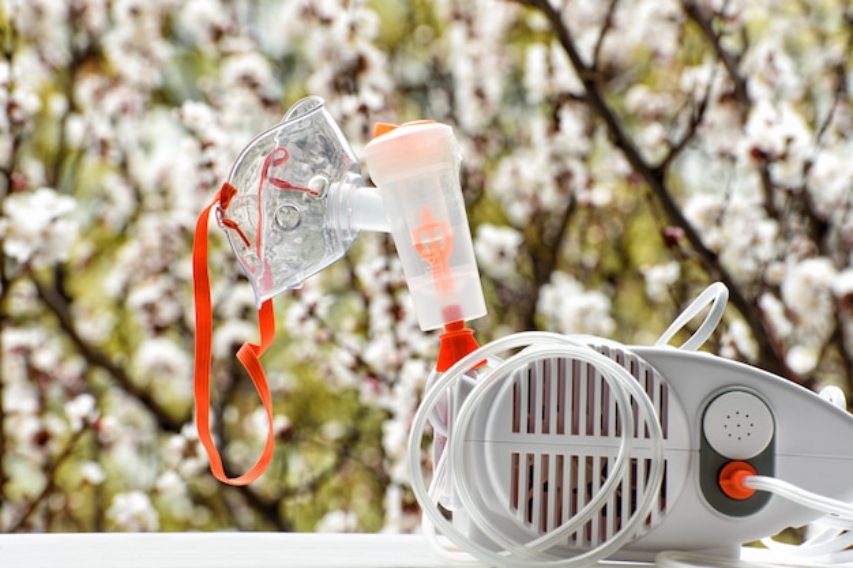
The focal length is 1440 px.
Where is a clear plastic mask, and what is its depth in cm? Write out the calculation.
Pixel: (290, 200)
Endpoints: (258, 304), (318, 97)
Size in pixels = sqrt((318 - 258)^2 + (304 - 97)^2) = 216 px
True size ≈ 10.1 cm
Distance = focal length * true size / size in pixels = 1440 * 10.1 / 216 = 67.3 cm
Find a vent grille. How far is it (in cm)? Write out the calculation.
Pixel: (585, 443)
Endpoints: (574, 546), (597, 346)
Size in pixels = sqrt((597 - 574)^2 + (546 - 346)^2) = 201 px
True size ≈ 8.9 cm
Distance = focal length * true size / size in pixels = 1440 * 8.9 / 201 = 63.8 cm
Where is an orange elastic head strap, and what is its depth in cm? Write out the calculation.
Pixel: (241, 356)
Endpoints: (217, 192), (244, 484)
Size in pixels = sqrt((244 - 217)^2 + (484 - 192)^2) = 293 px
True size ≈ 13.5 cm
Distance = focal length * true size / size in pixels = 1440 * 13.5 / 293 = 66.3 cm
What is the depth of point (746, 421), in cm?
64.6
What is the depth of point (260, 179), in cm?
67.1
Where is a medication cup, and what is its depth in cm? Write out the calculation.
Pixel: (428, 219)
Endpoints: (404, 124), (453, 320)
Size in pixels = sqrt((453 - 404)^2 + (320 - 124)^2) = 202 px
True size ≈ 9.2 cm
Distance = focal length * true size / size in pixels = 1440 * 9.2 / 202 = 65.6 cm
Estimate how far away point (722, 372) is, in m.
0.648
